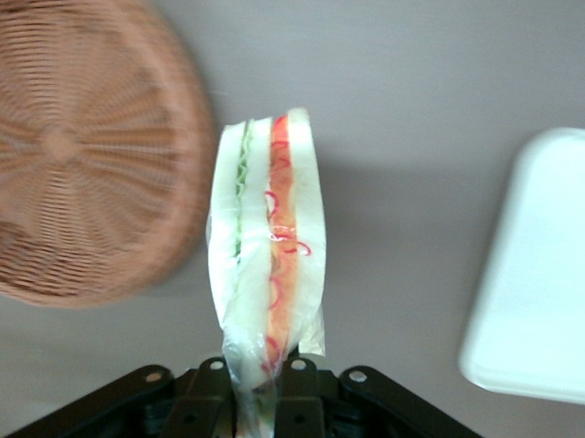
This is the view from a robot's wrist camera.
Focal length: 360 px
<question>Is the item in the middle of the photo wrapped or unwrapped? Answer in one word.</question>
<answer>Wrapped</answer>
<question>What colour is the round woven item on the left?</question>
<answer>The round woven item is brown.</answer>
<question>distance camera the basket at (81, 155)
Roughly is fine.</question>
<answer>32 centimetres.</answer>
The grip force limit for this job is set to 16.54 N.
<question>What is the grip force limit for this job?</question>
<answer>The grip force limit is 16.54 N.</answer>
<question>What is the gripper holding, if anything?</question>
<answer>The gripper is holding a sandwich in clear plastic.</answer>
